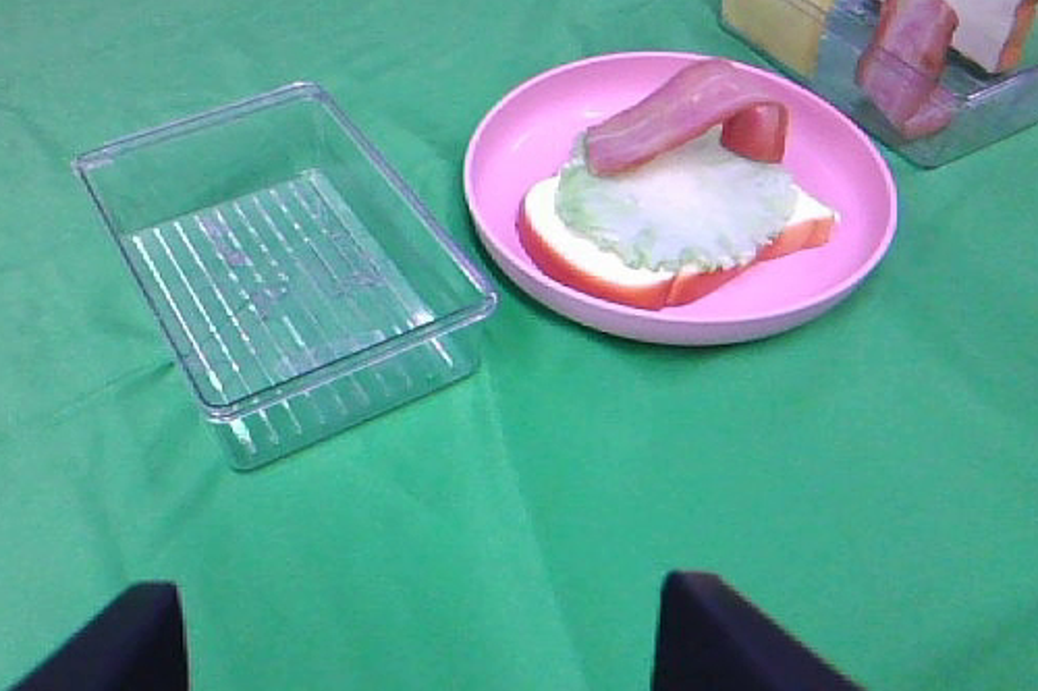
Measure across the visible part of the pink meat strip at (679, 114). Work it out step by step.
Physical span ~ 8.6 cm
Opposite edges: (603, 121), (783, 106)
Span in pixels = sqrt((783 - 603)**2 + (121 - 106)**2) = 181 px
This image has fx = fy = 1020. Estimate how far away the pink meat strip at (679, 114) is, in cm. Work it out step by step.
Depth = focal length * physical span / span in pixels = 1020 * 8.6 / 181 = 48.5 cm
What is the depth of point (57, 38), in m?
0.664
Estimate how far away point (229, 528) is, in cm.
41.9
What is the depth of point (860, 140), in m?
0.529
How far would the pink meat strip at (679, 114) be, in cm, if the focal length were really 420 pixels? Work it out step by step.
Depth = focal length * physical span / span in pixels = 420 * 8.6 / 181 = 20.0 cm
